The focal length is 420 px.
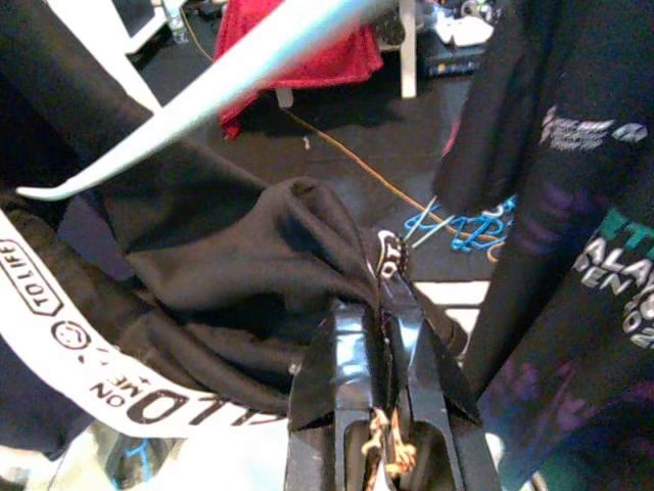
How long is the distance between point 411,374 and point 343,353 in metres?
0.013

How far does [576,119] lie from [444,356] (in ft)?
0.959

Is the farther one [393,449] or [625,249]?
[625,249]

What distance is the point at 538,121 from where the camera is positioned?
344 mm

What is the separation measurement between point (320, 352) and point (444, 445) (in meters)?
0.028

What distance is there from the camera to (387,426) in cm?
6.8

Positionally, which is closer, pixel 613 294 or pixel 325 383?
pixel 325 383

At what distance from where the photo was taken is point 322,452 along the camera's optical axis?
66 millimetres

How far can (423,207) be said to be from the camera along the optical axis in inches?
40.95

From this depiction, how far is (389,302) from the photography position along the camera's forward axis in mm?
94

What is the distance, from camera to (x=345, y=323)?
8.3 centimetres

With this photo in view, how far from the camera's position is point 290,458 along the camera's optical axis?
0.222ft

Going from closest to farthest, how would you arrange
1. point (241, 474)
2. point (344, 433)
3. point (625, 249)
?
point (344, 433) < point (625, 249) < point (241, 474)

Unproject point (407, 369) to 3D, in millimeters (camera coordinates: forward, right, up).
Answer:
(73, 14, -23)

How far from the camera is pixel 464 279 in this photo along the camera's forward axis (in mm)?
922

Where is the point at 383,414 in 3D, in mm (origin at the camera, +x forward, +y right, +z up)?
(67, 9, -28)

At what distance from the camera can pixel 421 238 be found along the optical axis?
982 mm

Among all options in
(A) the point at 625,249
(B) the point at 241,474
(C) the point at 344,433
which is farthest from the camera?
(B) the point at 241,474

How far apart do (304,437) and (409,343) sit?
26 mm

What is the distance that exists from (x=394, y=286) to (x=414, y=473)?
0.142ft

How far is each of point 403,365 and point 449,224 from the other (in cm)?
96.7

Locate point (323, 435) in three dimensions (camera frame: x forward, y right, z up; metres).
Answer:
(0.067, -0.001, -0.031)
